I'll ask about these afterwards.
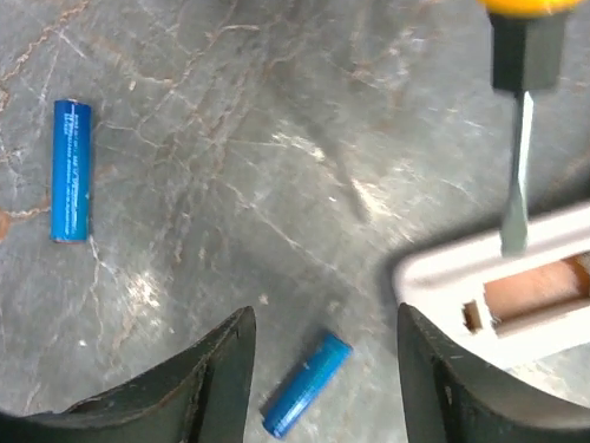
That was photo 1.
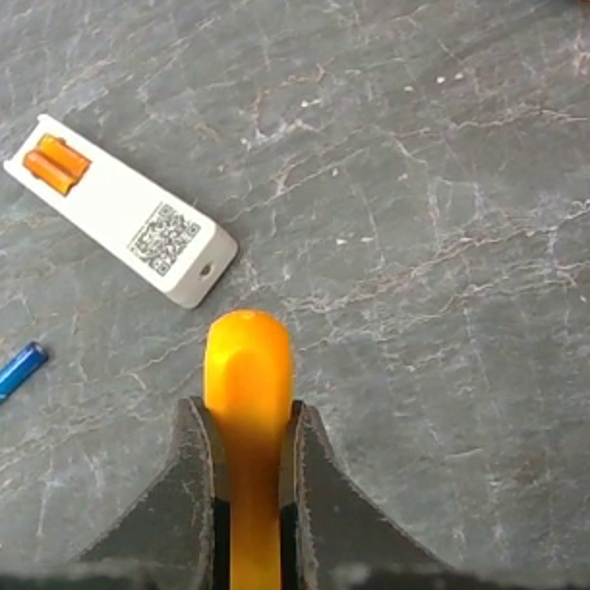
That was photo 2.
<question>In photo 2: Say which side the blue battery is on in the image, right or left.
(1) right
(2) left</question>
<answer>2</answer>
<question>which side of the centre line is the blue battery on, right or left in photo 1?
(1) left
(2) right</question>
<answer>1</answer>
